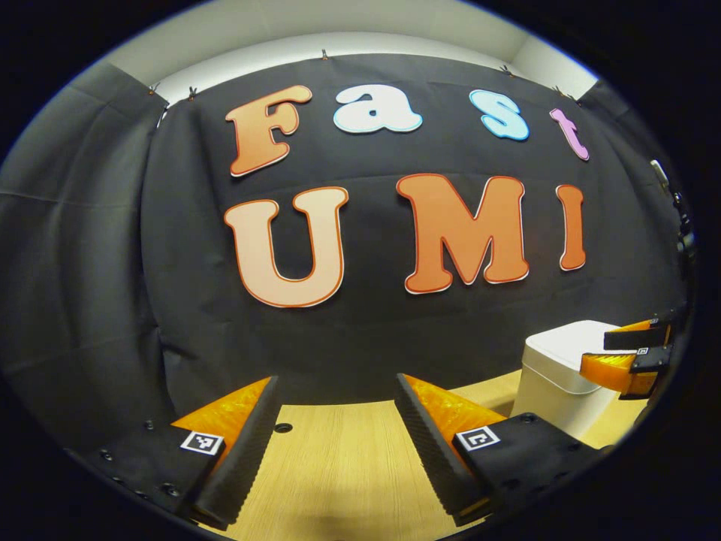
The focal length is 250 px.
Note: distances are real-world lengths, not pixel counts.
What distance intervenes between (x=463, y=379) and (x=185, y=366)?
0.731m

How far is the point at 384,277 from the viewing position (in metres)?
0.542

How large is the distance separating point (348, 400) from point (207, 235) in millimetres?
628

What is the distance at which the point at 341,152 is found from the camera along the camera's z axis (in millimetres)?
522

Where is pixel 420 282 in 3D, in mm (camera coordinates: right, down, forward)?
(140, 32, 547)

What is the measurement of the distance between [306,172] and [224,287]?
0.377 meters

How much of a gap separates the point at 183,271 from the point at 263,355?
0.313m

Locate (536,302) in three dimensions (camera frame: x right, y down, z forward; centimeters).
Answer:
(51.3, 9.8, 55.3)

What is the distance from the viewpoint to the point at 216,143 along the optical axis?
53.3 centimetres

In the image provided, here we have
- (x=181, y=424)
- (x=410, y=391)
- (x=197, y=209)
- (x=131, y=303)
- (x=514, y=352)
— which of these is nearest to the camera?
(x=181, y=424)

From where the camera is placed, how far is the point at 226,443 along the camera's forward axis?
2.25 inches

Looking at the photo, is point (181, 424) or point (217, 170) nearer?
point (181, 424)

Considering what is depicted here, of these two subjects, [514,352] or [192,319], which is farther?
[514,352]

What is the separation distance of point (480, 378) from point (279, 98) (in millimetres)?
1122

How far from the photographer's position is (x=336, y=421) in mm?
517

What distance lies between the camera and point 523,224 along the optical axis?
0.535 meters

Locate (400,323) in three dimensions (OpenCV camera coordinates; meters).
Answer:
(0.098, 0.143, 0.559)

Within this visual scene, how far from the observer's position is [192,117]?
49.4 centimetres

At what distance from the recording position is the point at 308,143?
0.523 m

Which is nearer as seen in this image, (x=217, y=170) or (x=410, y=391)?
(x=410, y=391)

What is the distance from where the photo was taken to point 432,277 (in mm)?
546

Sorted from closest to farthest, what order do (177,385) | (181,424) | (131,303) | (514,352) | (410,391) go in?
(181,424) < (410,391) < (131,303) < (177,385) < (514,352)

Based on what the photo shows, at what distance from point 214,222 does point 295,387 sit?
55.0 centimetres
